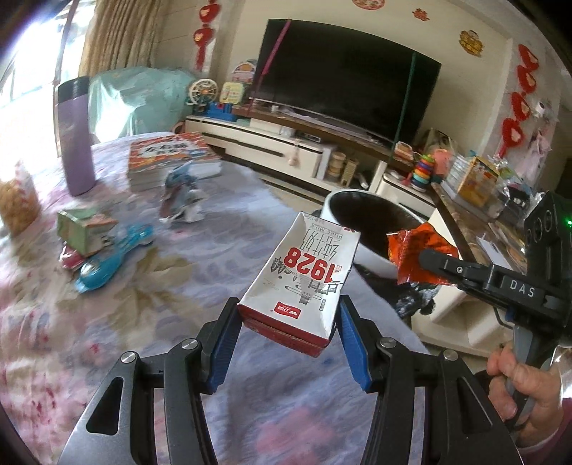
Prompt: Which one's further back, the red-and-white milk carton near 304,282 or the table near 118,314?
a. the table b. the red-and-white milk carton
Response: a

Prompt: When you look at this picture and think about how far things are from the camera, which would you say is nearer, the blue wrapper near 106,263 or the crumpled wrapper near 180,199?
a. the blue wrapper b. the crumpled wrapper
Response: a

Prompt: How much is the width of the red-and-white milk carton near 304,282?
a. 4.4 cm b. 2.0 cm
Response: a

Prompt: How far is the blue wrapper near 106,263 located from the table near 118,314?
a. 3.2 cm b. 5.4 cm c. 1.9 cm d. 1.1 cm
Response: b

